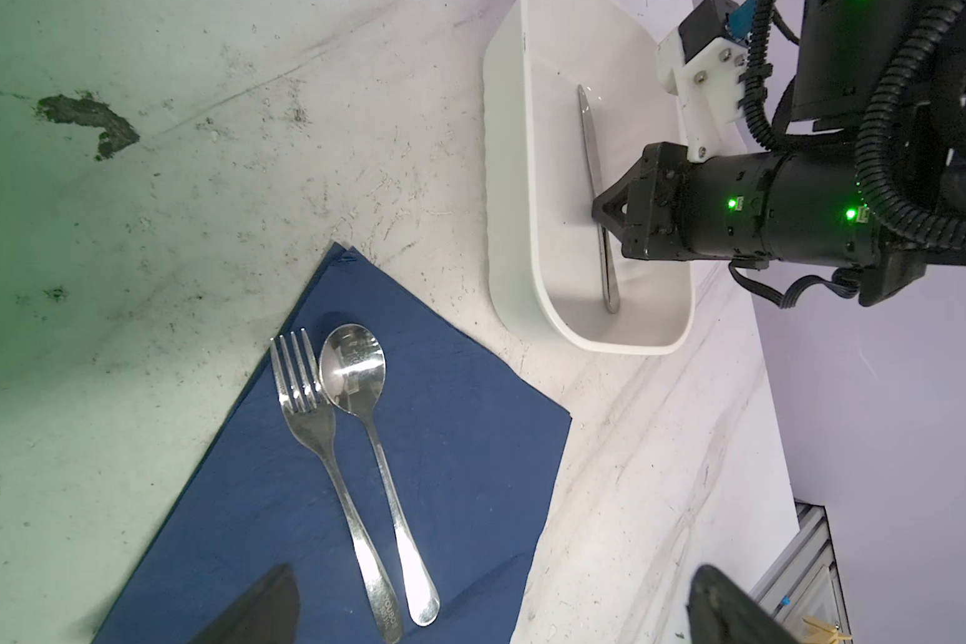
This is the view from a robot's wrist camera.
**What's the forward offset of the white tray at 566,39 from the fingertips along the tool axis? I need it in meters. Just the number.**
0.343

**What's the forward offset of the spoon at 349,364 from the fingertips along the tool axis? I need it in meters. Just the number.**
0.130

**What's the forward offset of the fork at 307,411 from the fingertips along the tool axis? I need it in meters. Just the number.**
0.122

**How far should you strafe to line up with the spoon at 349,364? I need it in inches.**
2.9 left

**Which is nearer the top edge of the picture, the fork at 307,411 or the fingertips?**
the fork at 307,411

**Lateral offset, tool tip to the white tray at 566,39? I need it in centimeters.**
5.9 right

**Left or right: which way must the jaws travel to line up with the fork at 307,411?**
left

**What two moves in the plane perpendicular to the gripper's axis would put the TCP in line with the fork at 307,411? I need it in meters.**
0.096 left, then 0.037 down

